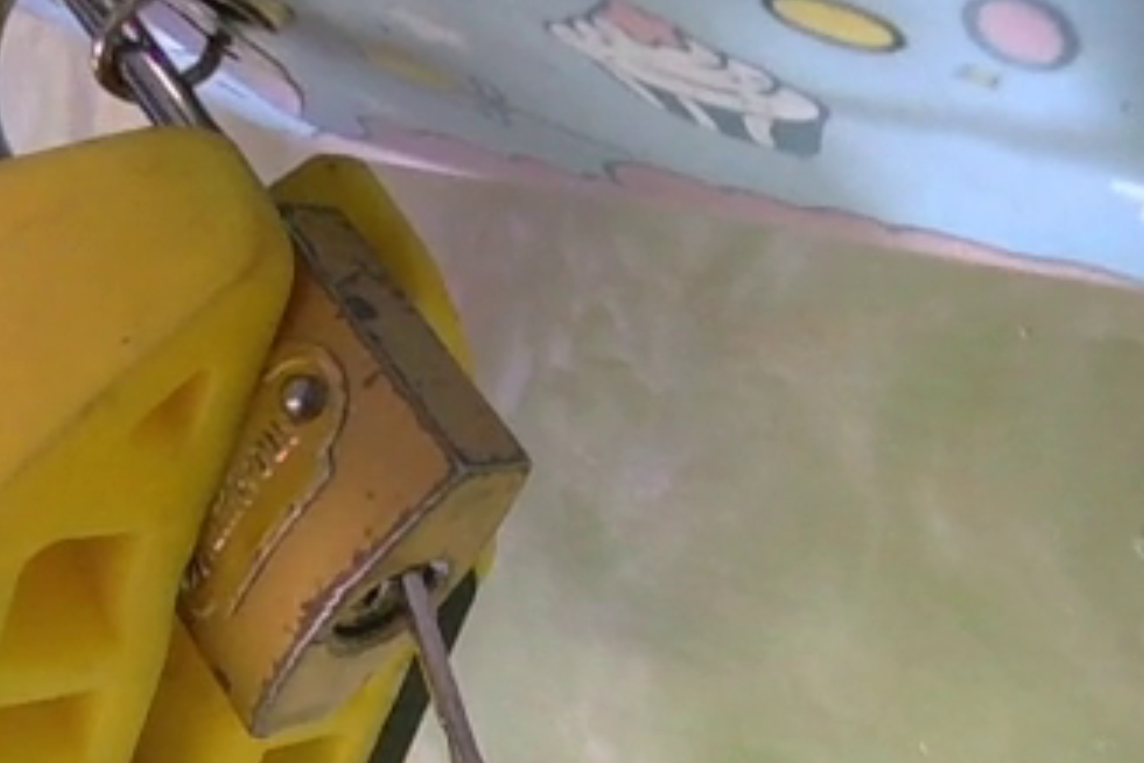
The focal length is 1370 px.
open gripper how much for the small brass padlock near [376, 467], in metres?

0.019 m, roughly.

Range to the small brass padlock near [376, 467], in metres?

About 0.091 m.

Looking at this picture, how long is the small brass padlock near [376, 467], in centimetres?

About 3.2 cm, I think.

